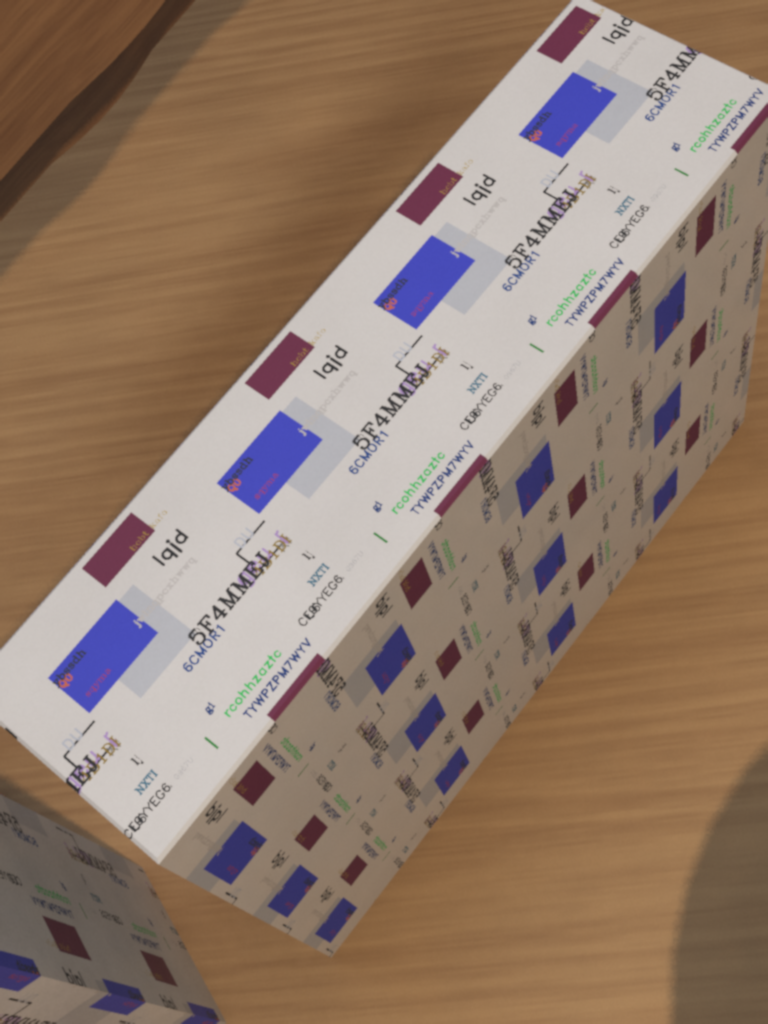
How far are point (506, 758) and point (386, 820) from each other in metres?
0.062

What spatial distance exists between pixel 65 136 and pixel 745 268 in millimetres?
204

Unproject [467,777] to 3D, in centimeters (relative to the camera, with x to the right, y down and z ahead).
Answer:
(2.5, 8.0, 42.5)

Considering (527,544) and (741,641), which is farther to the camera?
(741,641)

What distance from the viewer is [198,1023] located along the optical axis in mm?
393

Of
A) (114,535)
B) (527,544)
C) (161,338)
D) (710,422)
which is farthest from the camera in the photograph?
(161,338)

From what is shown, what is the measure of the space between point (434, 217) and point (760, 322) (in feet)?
0.641

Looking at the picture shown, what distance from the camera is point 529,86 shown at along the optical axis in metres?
0.326

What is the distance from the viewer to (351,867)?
37.7 cm

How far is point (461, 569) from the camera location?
0.315 meters

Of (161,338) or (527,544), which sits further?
(161,338)

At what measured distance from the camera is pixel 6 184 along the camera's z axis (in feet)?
1.354

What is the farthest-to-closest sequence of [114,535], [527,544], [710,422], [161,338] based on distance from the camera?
[161,338] → [710,422] → [527,544] → [114,535]

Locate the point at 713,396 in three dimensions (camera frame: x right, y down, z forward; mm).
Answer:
(96, -34, 410)

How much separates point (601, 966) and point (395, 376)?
0.196 meters

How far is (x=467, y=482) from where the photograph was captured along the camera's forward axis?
289mm

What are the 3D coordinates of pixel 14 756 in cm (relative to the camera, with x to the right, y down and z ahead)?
(-12.0, 7.9, 45.7)

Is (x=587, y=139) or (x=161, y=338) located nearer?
(x=587, y=139)

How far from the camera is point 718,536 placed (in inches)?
17.55

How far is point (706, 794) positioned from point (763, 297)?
0.171 metres

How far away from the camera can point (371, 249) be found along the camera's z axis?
12.41 inches

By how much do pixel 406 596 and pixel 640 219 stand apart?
0.318 ft

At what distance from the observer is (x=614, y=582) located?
439 mm
